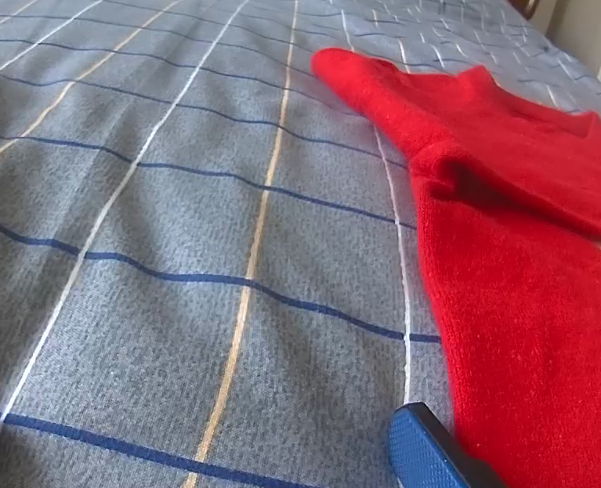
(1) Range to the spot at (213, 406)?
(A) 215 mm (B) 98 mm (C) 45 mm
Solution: B
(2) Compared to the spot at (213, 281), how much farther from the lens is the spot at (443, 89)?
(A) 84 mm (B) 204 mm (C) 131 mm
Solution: B
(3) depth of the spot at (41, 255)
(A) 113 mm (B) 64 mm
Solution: A
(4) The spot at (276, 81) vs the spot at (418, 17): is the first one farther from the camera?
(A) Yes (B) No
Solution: B
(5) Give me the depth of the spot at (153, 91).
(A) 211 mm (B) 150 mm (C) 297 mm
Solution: A
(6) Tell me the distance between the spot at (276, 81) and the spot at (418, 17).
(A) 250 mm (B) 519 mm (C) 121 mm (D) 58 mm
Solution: B
